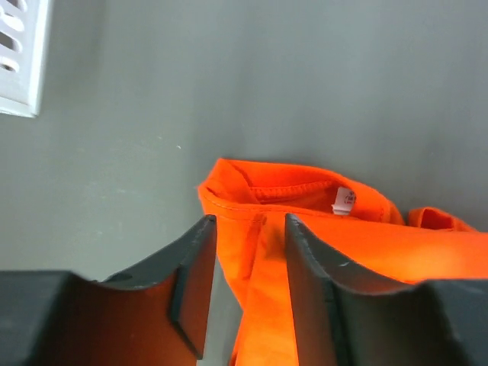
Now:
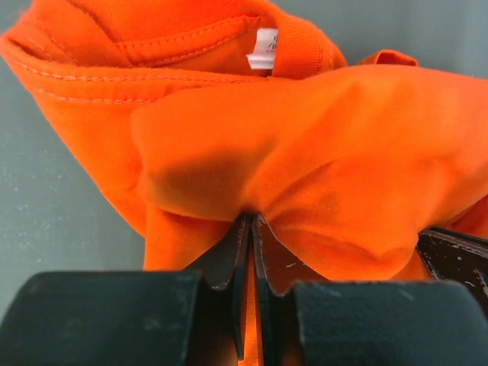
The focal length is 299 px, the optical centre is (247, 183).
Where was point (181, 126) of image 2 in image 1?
hidden
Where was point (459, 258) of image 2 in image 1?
out of view
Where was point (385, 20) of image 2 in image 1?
[426, 187]
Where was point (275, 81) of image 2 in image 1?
[344, 226]
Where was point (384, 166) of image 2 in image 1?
hidden
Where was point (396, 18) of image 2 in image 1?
[434, 186]
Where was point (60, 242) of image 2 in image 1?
hidden
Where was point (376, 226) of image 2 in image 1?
hidden
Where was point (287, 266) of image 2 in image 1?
on the gripper
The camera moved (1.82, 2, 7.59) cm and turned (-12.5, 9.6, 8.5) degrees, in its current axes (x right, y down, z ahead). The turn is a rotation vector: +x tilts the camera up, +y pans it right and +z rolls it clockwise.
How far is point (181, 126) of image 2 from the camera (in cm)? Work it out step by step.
Same point in image 1: hidden, so can't triangulate
Estimated depth ≈ 11.1 cm
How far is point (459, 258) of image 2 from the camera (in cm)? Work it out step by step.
Same point in image 1: out of view, so can't triangulate
Estimated depth ≈ 15.4 cm
